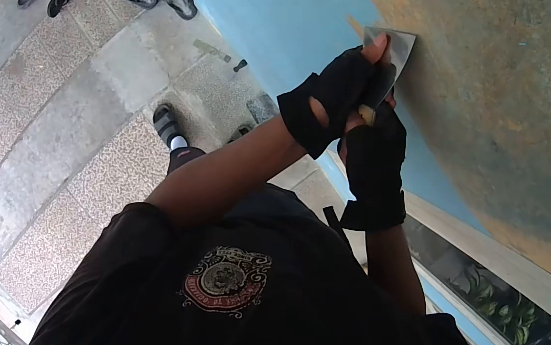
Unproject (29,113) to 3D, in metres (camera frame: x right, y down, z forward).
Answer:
(-1.309, -0.294, 1.183)

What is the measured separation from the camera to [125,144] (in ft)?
4.508

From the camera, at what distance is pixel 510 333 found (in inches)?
81.29

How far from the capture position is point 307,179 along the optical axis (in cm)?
162.0

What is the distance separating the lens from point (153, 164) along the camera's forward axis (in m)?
1.430

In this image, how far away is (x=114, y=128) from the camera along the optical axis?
52.17 inches

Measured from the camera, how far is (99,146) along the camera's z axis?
4.384ft

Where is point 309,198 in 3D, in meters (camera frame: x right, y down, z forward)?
(0.199, 0.152, 1.738)

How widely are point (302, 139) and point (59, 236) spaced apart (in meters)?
1.702

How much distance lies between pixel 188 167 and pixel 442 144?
345 millimetres

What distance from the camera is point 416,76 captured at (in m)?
0.319

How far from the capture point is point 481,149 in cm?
29.1

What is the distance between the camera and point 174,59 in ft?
4.336

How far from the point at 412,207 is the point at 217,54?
1116 millimetres

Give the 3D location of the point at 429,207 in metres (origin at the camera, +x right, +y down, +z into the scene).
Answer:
(0.327, 0.077, 0.581)
